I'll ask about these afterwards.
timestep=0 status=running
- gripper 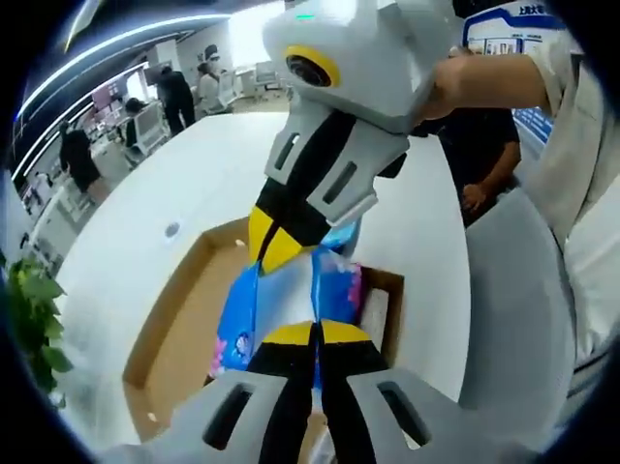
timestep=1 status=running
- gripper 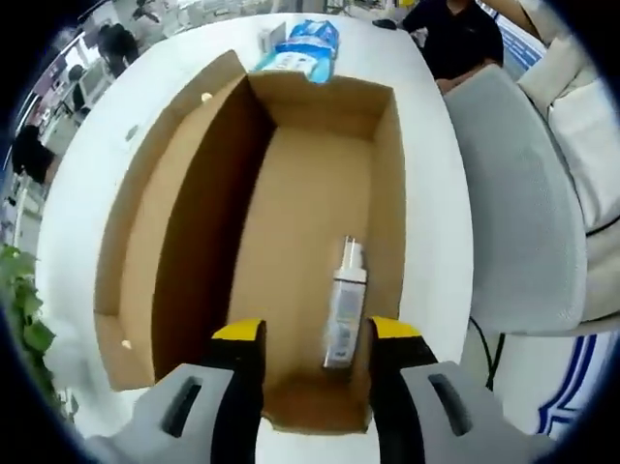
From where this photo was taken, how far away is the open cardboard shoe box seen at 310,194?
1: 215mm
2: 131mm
1
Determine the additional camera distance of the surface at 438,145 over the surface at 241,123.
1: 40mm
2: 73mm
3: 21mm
2
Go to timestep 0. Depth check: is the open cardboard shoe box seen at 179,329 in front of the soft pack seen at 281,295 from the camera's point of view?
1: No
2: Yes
1
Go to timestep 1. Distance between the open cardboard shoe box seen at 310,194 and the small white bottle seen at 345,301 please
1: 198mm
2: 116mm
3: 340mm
2
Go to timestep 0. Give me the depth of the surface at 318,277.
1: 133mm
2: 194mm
1
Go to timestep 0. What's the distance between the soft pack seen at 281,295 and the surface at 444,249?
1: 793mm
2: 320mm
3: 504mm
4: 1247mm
2
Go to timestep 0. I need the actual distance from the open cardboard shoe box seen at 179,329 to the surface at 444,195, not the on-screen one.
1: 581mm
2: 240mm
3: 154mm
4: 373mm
1
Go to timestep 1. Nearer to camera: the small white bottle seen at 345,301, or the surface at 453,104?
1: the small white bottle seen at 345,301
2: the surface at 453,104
1
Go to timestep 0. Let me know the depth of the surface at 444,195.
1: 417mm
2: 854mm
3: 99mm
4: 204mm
1
